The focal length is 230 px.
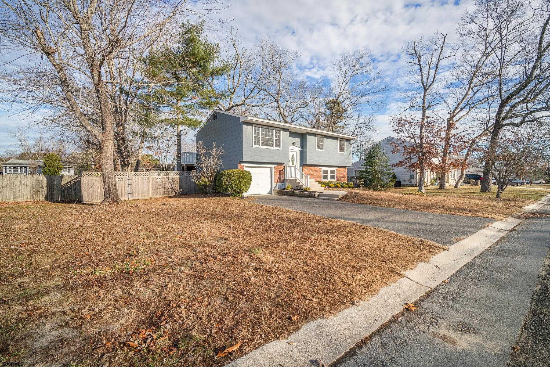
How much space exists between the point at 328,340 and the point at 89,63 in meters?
9.83

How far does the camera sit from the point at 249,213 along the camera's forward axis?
26.7 ft

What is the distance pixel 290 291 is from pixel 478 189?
27191 mm

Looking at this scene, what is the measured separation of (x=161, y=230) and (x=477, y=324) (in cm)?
576

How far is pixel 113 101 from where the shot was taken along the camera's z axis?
11352mm

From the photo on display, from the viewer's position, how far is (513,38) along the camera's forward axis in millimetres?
17938

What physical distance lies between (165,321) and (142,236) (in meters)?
3.37

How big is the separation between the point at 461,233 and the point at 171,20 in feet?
35.1

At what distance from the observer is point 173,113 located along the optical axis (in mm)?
17312

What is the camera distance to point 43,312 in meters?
2.37

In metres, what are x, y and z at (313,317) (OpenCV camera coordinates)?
(0.41, 1.40, 2.43)

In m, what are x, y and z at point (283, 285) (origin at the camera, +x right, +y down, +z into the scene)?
(0.11, 1.34, 3.06)

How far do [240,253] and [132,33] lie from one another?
8.11m

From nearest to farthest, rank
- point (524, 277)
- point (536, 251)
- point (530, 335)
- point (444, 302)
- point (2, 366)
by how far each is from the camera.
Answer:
point (2, 366) → point (530, 335) → point (444, 302) → point (524, 277) → point (536, 251)

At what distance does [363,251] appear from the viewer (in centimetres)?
445

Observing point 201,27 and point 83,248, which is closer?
point 83,248

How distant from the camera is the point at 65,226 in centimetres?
579

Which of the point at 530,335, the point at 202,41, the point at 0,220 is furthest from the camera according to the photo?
the point at 202,41

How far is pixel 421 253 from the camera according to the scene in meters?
4.56

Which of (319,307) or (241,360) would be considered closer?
(241,360)

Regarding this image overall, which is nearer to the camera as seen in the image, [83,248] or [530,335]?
[530,335]

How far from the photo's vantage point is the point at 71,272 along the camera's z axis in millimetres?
3291

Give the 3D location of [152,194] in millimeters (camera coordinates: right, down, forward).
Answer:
(-7995, 711, 15195)
